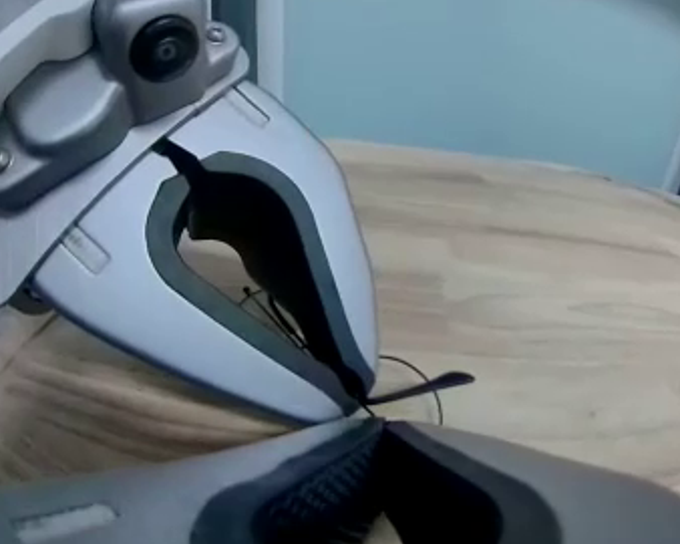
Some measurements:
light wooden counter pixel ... (x=636, y=307)
